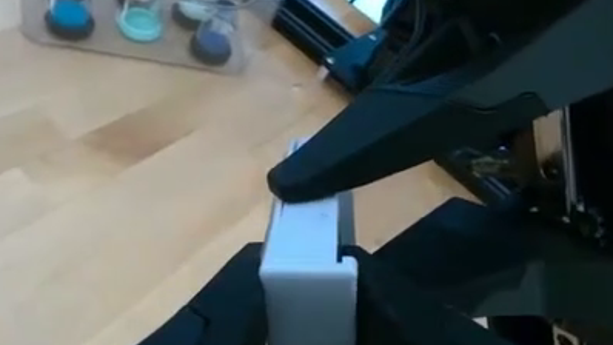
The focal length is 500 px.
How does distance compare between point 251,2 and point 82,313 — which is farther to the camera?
point 251,2

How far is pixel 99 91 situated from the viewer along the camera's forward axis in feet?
1.441

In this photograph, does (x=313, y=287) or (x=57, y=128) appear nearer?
(x=313, y=287)

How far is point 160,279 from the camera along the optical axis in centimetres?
35.1

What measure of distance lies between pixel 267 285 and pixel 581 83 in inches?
3.18

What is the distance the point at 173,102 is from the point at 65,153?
0.121m

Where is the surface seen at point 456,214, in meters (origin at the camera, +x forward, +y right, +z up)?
(0.156, 0.045, -0.013)

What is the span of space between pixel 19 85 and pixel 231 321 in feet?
1.384

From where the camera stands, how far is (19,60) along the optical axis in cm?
42.2

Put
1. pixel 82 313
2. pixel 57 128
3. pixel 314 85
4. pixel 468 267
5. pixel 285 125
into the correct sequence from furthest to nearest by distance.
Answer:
1. pixel 314 85
2. pixel 285 125
3. pixel 57 128
4. pixel 82 313
5. pixel 468 267

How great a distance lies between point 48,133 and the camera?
1.271 feet

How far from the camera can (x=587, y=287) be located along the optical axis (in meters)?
0.134

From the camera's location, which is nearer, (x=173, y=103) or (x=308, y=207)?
(x=308, y=207)

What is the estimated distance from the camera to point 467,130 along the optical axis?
10.9 cm

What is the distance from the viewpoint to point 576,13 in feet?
0.351

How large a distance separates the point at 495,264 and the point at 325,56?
490 millimetres

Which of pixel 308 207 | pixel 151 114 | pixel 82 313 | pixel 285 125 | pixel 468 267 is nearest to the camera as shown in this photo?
pixel 308 207

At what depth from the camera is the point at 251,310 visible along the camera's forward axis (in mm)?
76

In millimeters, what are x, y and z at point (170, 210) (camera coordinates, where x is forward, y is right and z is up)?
(392, -110, -30)

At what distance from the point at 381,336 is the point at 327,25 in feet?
1.999

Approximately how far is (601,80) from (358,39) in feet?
1.779

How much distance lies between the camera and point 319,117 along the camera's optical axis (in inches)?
21.74

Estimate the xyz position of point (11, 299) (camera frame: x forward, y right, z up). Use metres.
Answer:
(0.297, -0.188, -0.081)
